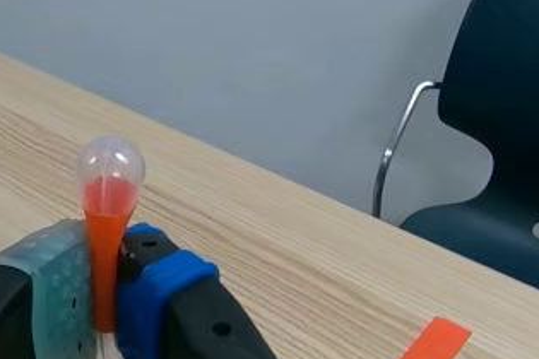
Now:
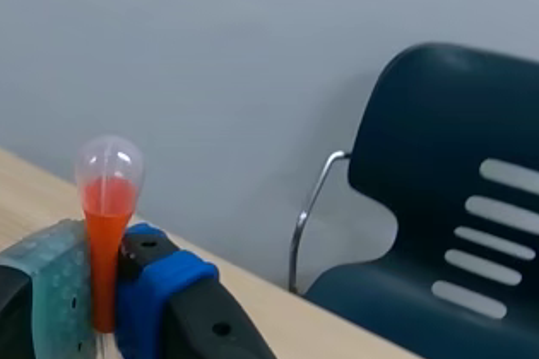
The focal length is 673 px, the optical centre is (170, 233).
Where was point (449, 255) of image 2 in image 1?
out of view
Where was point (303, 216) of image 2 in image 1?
[388, 153]
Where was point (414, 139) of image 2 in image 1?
[516, 62]
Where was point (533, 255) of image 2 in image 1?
out of view
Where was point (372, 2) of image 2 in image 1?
out of view
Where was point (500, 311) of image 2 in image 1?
out of view
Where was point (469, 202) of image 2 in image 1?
out of view
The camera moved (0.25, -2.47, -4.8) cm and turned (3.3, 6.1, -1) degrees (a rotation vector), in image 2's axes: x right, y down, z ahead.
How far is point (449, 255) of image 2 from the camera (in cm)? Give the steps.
Same point in image 1: out of view, so can't triangulate
Estimated depth ≈ 97.3 cm
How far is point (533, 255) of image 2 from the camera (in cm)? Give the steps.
Same point in image 1: out of view, so can't triangulate
Estimated depth ≈ 90.1 cm
